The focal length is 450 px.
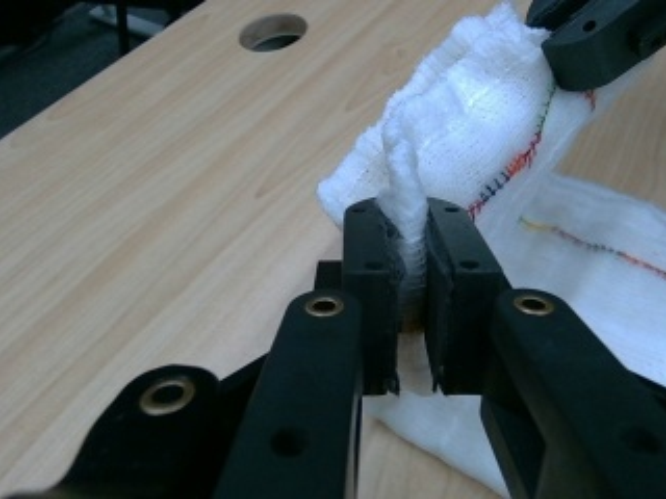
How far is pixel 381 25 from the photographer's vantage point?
0.308 metres

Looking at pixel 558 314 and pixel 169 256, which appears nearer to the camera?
pixel 558 314

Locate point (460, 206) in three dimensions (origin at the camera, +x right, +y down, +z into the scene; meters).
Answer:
(0.031, -0.010, 0.106)

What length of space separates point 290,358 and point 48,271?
211mm

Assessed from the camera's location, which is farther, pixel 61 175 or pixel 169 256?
pixel 61 175

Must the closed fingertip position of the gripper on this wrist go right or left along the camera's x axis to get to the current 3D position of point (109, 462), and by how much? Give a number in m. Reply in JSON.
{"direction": "left", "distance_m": 0.039}

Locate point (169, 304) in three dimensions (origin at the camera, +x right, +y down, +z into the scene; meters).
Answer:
(-0.071, 0.024, 0.205)

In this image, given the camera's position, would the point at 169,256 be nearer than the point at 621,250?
No

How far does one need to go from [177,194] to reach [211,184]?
0.018 metres

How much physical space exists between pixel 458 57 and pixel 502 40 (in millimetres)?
11

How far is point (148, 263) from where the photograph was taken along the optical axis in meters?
0.221

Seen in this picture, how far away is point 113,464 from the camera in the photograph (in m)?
0.053

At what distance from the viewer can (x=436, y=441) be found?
15.1 cm

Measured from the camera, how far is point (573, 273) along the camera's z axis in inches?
6.83

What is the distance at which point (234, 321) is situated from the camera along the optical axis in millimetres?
194

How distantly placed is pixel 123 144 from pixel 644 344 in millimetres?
282

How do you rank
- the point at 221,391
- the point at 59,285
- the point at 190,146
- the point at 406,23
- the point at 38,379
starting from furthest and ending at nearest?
the point at 406,23 → the point at 190,146 → the point at 59,285 → the point at 38,379 → the point at 221,391

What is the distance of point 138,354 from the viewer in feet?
0.633

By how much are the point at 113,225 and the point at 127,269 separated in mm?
32

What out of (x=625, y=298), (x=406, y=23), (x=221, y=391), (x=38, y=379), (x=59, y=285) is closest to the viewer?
(x=221, y=391)

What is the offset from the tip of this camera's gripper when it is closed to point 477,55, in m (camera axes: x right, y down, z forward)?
(0.022, -0.044, 0.003)

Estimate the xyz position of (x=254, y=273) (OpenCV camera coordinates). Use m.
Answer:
(-0.034, 0.011, 0.206)

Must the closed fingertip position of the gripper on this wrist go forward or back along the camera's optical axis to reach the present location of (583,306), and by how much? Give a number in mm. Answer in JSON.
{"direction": "forward", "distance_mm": 54}

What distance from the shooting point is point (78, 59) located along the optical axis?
5.582ft

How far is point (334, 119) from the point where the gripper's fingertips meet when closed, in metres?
0.167

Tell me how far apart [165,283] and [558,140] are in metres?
0.172

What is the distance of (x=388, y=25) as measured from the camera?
0.307 m
